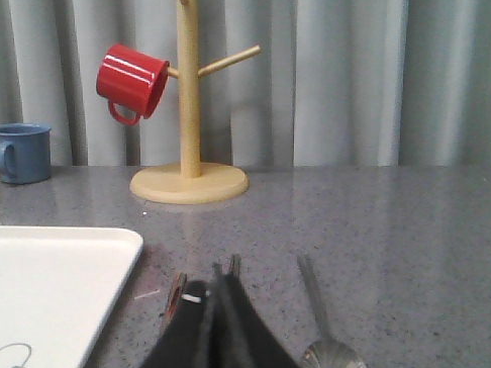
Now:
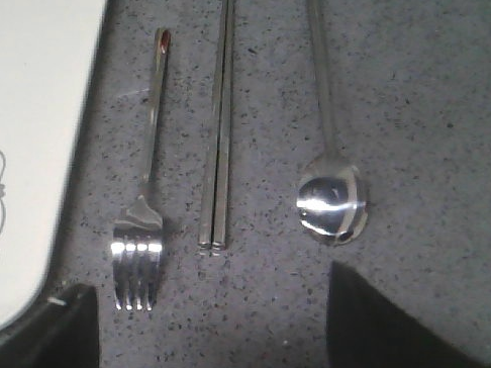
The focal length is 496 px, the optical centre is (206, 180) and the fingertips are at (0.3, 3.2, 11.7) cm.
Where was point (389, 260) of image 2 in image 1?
out of view
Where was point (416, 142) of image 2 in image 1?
[408, 344]
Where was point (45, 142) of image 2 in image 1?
[70, 340]
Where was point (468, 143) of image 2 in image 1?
[456, 345]
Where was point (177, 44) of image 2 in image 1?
[192, 282]
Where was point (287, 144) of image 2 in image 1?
[289, 344]
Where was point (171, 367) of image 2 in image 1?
out of view
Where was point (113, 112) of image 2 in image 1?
[133, 322]
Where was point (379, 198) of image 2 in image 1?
out of view
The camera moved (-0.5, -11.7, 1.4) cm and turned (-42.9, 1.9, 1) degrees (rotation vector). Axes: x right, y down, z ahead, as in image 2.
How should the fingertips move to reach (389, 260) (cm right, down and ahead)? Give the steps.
Same point in image 1: out of view, so can't triangulate
Estimated depth ≈ 24.7 cm
Right of the camera = (x - centre x) * depth / focal length = (389 - 206) * 24.7 / 496 = 9.1 cm
Down from the camera = (y - centre y) * depth / focal length = (260 - 180) * 24.7 / 496 = 4.0 cm
Offset = (right, down, depth) - fingertips = (9.1, 4.0, 24.7) - (0.3, 3.2, 11.7) = (8.8, 0.8, 13.0) cm
Between the fingers? no
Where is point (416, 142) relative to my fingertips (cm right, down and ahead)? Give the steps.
Same point in image 1: (408, 344)
Lens distortion: small
With the camera's turn undone = (408, 344) rotated by (42.9, -1.9, -1) degrees = (397, -51)
Disparity in y = -51 - 142 = -193 px
Pixels from centre = -51 - 180 = -231 px
Depth = (focal length * move down - pixels from centre * move ahead) / disparity = (496 * (-11.7) - (-231) * 1.4) / (-193) = (-5803.2 - (-323.4)) / (-193) = -5479.8 / (-193) = 28.4 cm
Right of the camera = (x - centre x) * depth / focal length = (416 - 206) * 28.4 / 496 = 12.0 cm
Down from the camera = (y - centre y) * depth / focal length = (142 - 180) * 28.4 / 496 = -2.2 cm
Offset = (right, down, depth) - fingertips = (12.0, -2.2, 28.4) - (0.3, 3.2, 11.7) = (11.7, -5.4, 16.7) cm
Between the fingers? no
